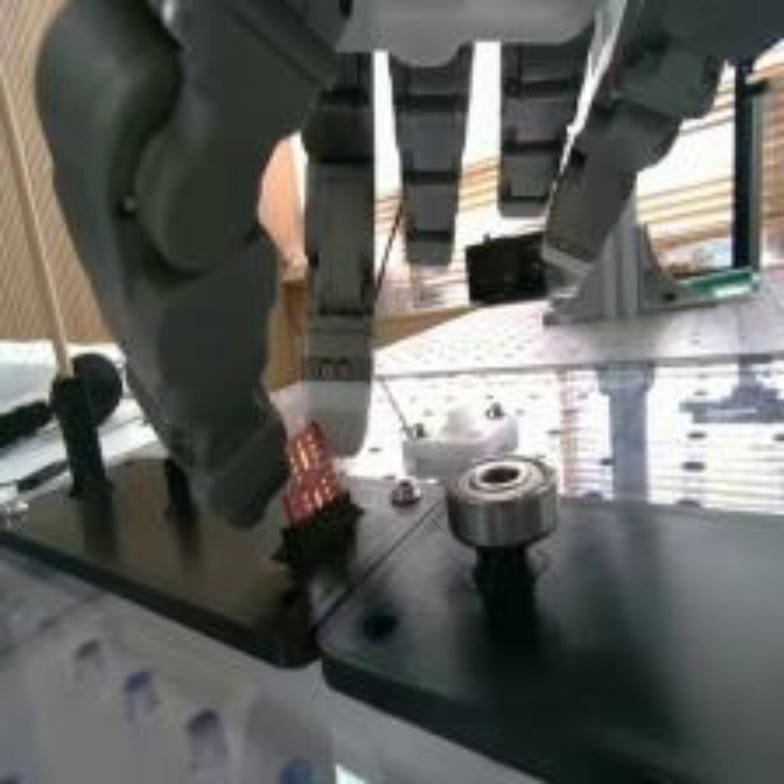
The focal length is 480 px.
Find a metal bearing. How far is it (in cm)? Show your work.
Position in the image: (498, 502)
Opposite edges: (449, 502), (554, 502)
Apparent size = 554 - 449 = 105 px
Physical size ≈ 2.1 cm
Distance = focal length × physical size / apparent size = 480 × 2.1 / 105 = 9.6 cm
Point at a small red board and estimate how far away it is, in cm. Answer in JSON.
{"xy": [313, 484], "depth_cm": 13.9}
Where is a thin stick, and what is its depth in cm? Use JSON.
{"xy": [43, 285], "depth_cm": 20.9}
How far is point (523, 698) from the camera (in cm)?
7.5
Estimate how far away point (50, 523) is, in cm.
19.3
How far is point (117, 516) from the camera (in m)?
0.184
